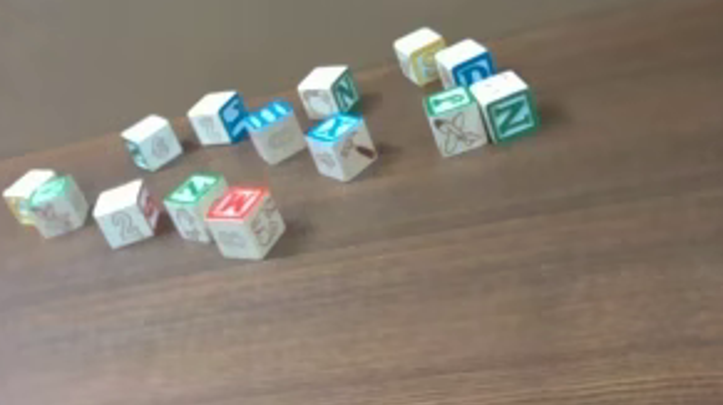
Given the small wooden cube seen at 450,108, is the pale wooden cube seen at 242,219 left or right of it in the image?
left
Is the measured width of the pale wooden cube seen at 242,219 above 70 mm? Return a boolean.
False
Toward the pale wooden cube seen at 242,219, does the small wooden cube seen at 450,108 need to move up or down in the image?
down
